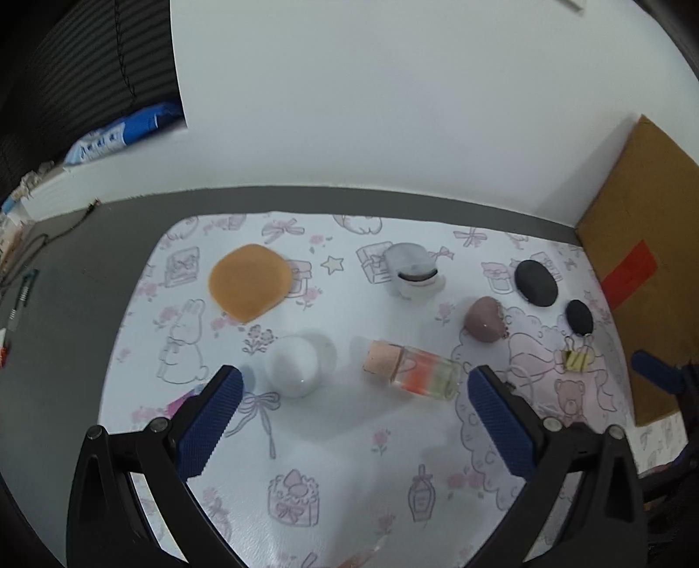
The scene depth at the surface at <440, 159> is 25.3 cm.
The distance of the surface at <382, 272> from the surface at <489, 137> is about 18.5 cm.
In camera coordinates, the surface at <186, 332> has a depth of 17.6 cm.
The surface at <489, 137> appears at a camera distance of 22.2 cm.
In the depth comparison of the surface at <204, 433> and the surface at <508, 305>, the closer one is the surface at <204, 433>.
Relative to the camera, the surface at <197, 145> sits at a depth of 22.6 cm.
